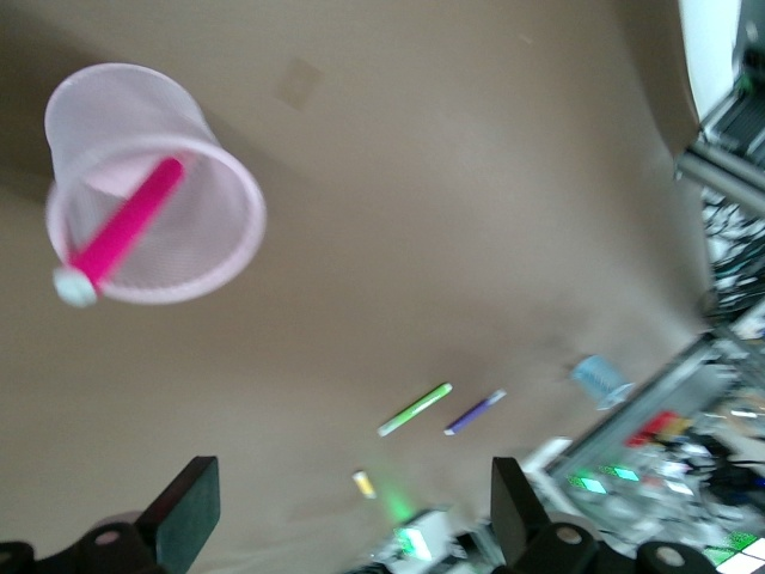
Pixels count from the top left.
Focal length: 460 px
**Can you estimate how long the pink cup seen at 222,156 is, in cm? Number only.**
13.2

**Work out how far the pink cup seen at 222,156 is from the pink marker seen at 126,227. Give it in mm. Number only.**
60

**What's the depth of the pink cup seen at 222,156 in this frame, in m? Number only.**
0.207

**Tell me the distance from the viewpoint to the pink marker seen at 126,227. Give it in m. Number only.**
0.219

